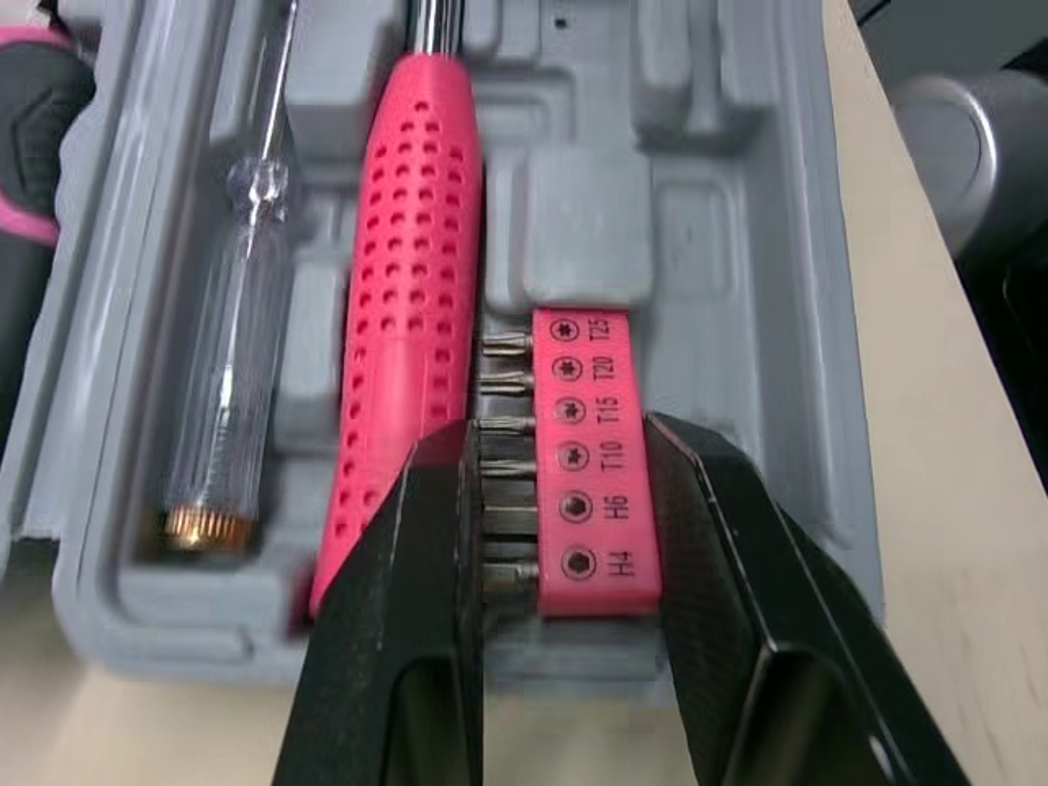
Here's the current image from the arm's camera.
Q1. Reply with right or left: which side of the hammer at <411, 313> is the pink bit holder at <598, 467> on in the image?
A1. right

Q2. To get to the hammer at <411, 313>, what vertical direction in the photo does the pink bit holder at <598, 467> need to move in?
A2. up

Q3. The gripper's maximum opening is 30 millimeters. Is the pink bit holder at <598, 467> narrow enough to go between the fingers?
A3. yep

